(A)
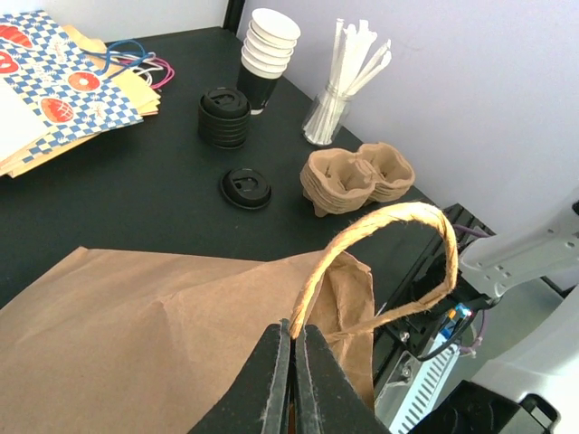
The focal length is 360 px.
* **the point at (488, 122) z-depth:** 682 mm.
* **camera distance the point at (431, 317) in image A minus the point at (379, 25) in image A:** -170 mm.
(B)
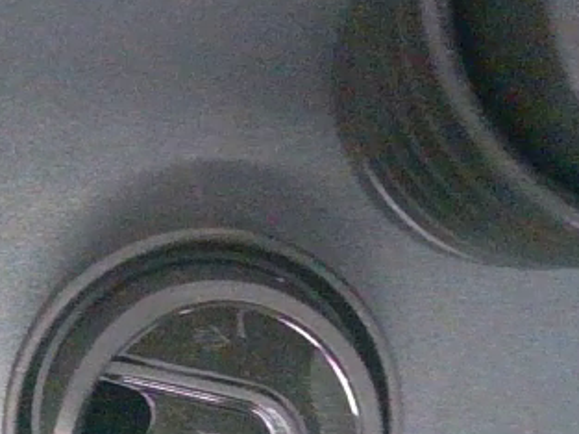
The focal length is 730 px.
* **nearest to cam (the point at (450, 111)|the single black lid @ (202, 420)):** The point at (450, 111).
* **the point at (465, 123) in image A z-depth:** 707 mm.
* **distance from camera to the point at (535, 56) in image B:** 110 mm.
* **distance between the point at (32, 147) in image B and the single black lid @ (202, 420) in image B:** 74 mm.
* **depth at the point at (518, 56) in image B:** 113 mm.
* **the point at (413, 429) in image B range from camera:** 191 mm.
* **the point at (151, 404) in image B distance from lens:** 148 mm.
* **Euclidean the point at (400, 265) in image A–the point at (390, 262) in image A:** 18 mm.
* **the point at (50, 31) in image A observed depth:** 568 mm.
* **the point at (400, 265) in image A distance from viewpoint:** 620 mm.
